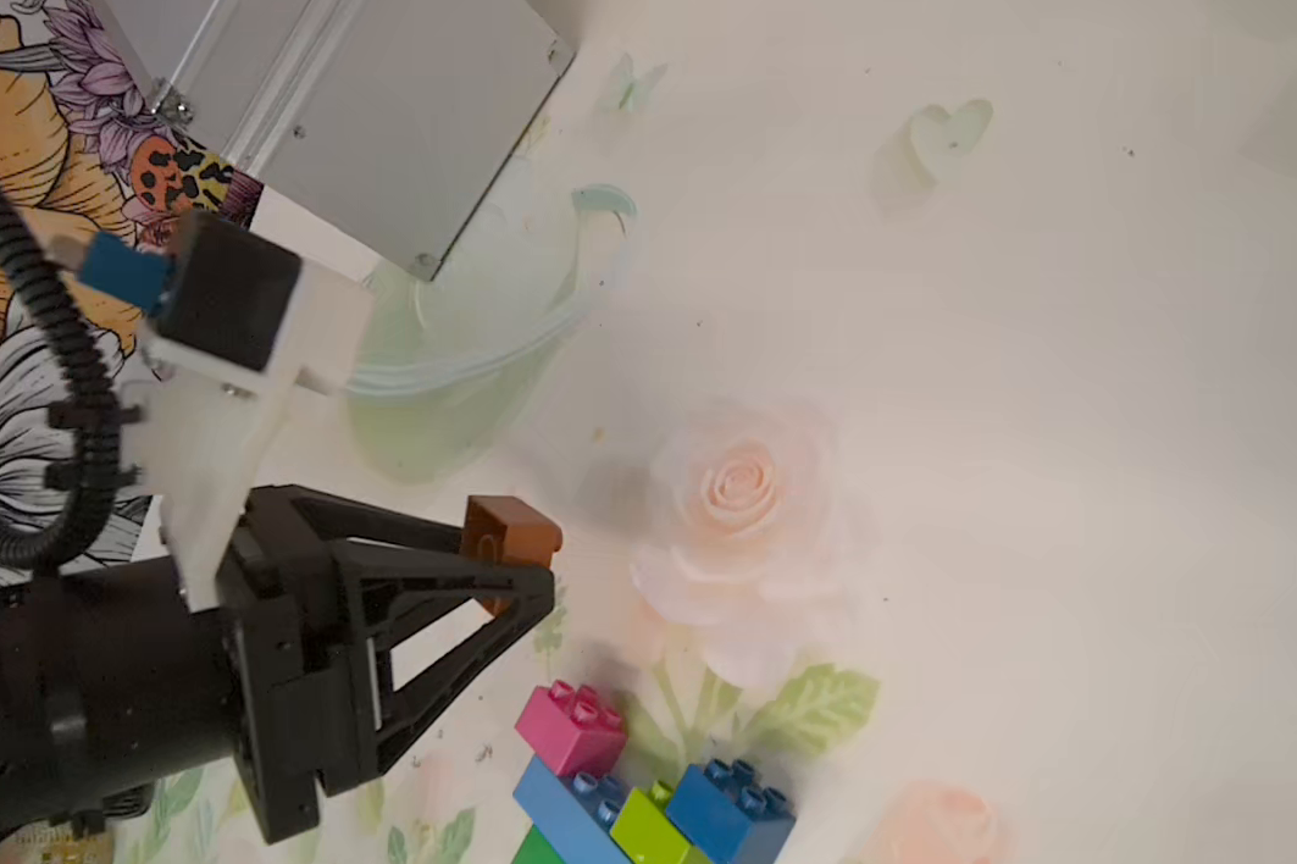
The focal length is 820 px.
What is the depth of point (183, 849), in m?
0.517
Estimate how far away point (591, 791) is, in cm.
32.4
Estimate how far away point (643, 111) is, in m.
0.461
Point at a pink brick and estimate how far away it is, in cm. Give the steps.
Position in the image: (576, 734)
Edge pixels: (532, 692), (612, 767)
Span in the image = √((612 - 532)² + (767 - 692)²) = 110 px
Real span ≈ 4.4 cm
Distance from the camera = focal length · real span / span in the image = 820 · 4.4 / 110 = 32.8 cm
